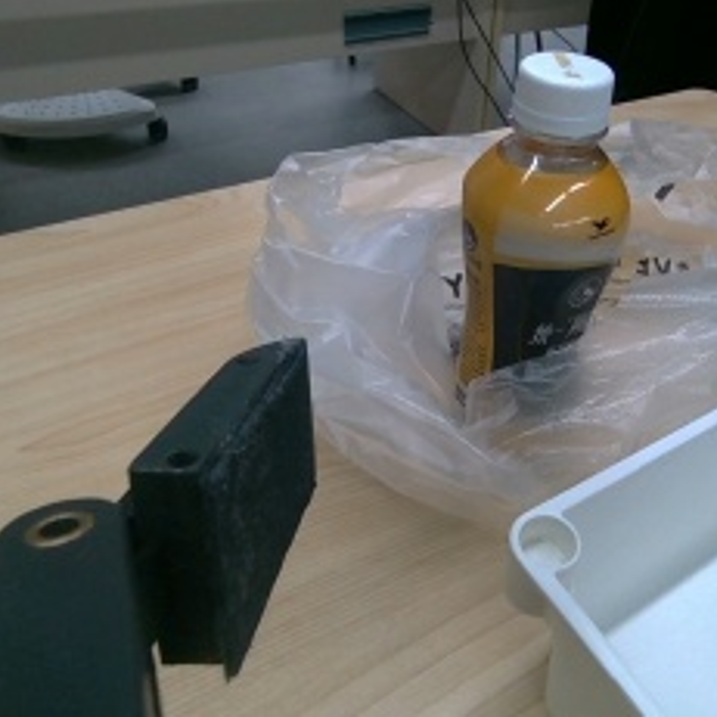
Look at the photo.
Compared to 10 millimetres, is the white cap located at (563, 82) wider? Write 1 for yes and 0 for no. 1
